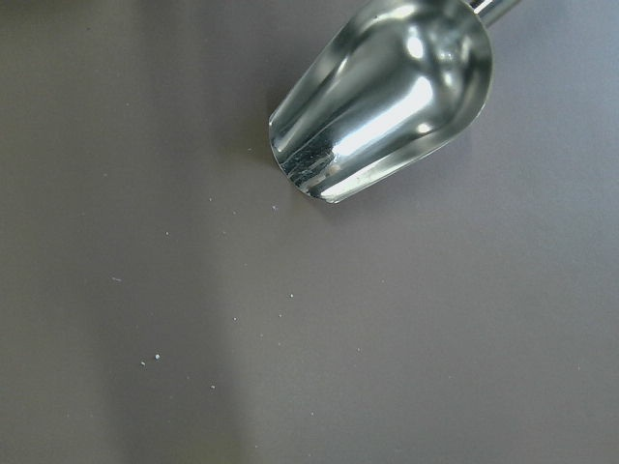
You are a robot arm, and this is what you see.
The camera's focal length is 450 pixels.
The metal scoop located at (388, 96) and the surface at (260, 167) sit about 96 millimetres from each other.
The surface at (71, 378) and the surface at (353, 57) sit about 286 millimetres from each other.
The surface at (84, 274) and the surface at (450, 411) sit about 276 millimetres from each other.
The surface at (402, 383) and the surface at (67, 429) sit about 238 millimetres from each other.
